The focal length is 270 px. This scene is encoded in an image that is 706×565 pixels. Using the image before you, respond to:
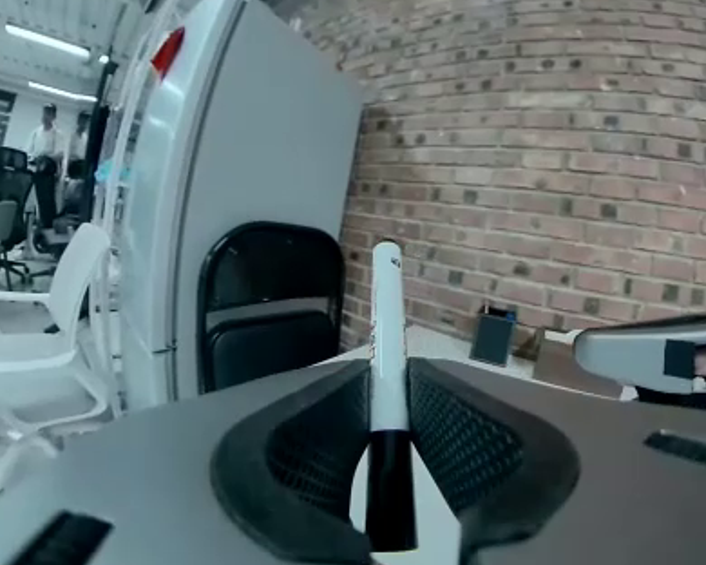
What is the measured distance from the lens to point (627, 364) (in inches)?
4.15

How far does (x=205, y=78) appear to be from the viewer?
1.396ft

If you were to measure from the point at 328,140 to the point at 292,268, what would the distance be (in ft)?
1.26

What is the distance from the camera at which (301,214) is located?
0.73 metres

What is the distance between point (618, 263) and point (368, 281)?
719 mm

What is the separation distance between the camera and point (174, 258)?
0.52 m

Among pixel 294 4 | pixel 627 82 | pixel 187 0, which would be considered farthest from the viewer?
pixel 294 4

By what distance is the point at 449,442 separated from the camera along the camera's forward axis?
0.277 feet

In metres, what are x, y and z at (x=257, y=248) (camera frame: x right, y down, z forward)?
(-0.217, -0.071, 0.615)

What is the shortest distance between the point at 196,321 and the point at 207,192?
0.27m

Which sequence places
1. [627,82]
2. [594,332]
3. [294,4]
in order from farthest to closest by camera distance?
[294,4], [627,82], [594,332]

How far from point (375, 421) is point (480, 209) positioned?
694mm

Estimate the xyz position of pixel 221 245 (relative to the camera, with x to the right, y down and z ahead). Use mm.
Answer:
(-274, -69, 549)

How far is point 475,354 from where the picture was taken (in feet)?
1.98

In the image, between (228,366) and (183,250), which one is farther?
(228,366)

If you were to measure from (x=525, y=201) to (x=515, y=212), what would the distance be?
40mm

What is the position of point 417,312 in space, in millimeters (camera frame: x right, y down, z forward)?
(191, 93, 818)

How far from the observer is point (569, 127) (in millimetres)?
487

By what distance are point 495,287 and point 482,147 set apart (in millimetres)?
390

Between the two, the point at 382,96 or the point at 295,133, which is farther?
the point at 382,96

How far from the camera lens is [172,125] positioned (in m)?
0.44

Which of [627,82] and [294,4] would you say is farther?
[294,4]

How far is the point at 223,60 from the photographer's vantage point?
0.43 meters
